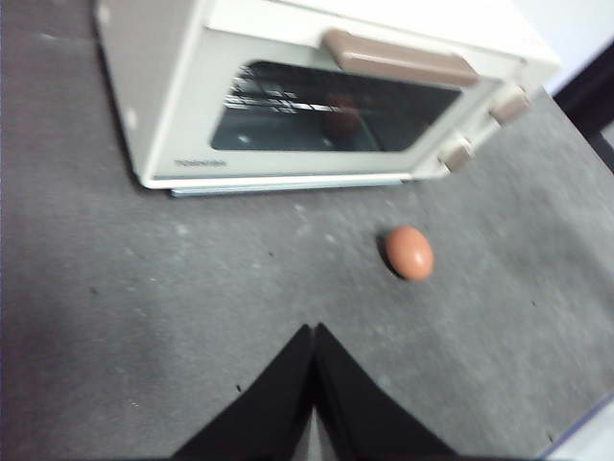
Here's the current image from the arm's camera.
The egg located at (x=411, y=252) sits 0.441 m from the camera.
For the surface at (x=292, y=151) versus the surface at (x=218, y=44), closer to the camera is the surface at (x=218, y=44).
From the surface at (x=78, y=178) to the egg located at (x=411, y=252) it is 0.307 m.
